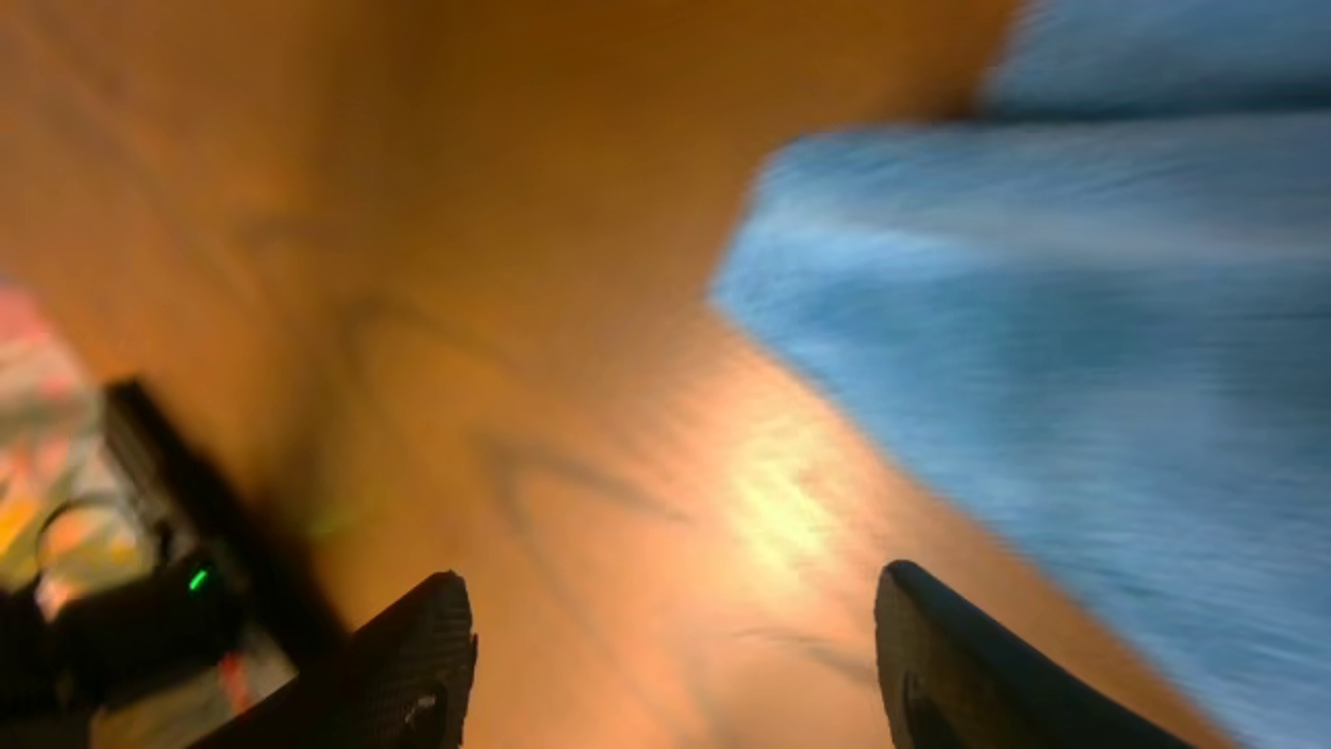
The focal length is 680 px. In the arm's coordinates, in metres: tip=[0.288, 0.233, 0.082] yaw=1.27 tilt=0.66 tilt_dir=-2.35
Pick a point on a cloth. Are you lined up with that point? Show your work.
Cloth: pixel (1032, 277)
Spot straight below the gripper: (872, 464)
Gap right in the image ≈ 0.034 m
Gap up in the image ≈ 0.047 m
Image right, in the arm's axes = (cos(yaw), sin(yaw)) = (cos(1.27), sin(1.27)) = (0.296, 0.955)
Image up, in the arm's axes = (-sin(yaw), cos(yaw)) = (-0.955, 0.296)
Move = gap right * image right + gap up * image up = 0.034 * (0.296, 0.955) + 0.047 * (-0.955, 0.296) = (-0.035, 0.046) m
Target = tip + move = (0.288, 0.233) + (-0.035, 0.046) = (0.253, 0.279) m
Distance to move = sqrt((-0.035)^2 + 0.046^2) = 0.058 m
Lined up (within 0.02 m)? 0.058 >= 0.02, so no
